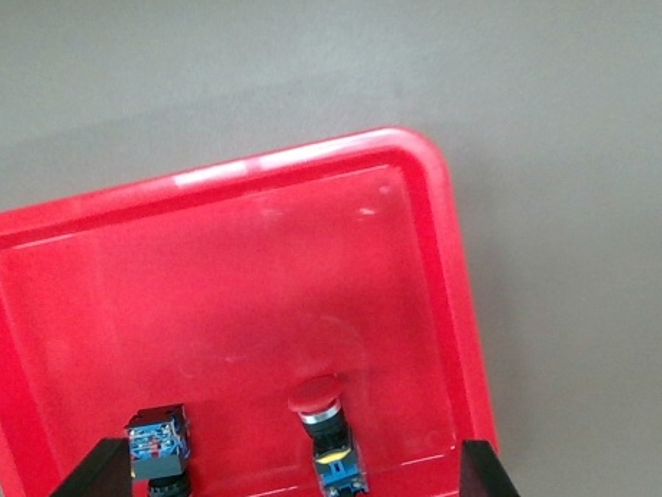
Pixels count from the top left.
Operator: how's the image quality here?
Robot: a bit soft and grainy
Operator: Tell me how far into the scene the surface at (195,427) sits, measured from the camera. Report lengths in centimeters. Round it. Reply in plain English.
Robot: The range from the camera to the surface at (195,427) is 40 centimetres.
Operator: For this image, determine the depth of the surface at (400,329). Report lengths in centimeters. Round it. Reply in plain English.
Robot: The depth of the surface at (400,329) is 39 centimetres.
Operator: Guess how far the red tray at (213,277) is from the lens. Report lengths in centimeters. Round it. Reply in plain English.
Robot: The camera is separated from the red tray at (213,277) by 38 centimetres.
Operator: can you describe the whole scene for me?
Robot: a shiny red plastic tray with rounded corners sits on a plain grey surface. inside it, near the bottom of the view, are two small parts with blue and black bodies, and one of them has a round red cap on top. dark gripper fingers poke in at the bottom edge.
Operator: How much is the distance from the surface at (195,427) to the red tray at (213,277) in centimeters? Round it. Reply in plain English.
Robot: A straight line from the surface at (195,427) to the red tray at (213,277) would be 11 centimetres long.
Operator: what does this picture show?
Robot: it's a view from above of a red tray on a grey surface with two small blue and black switch-like parts in it, and gripper tips at the bottom.
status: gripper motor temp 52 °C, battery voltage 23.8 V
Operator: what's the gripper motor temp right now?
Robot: 52 °C
